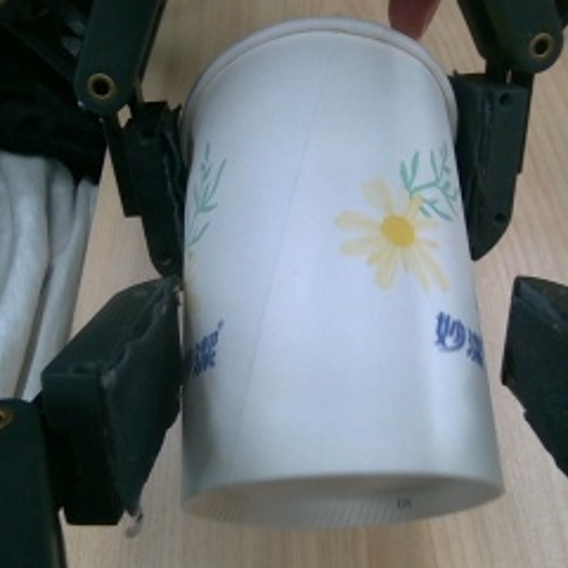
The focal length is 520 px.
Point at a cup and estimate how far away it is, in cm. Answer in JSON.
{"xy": [339, 424], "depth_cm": 6.7}
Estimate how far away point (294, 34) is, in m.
0.09
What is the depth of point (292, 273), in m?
0.07
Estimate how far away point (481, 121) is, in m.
0.11
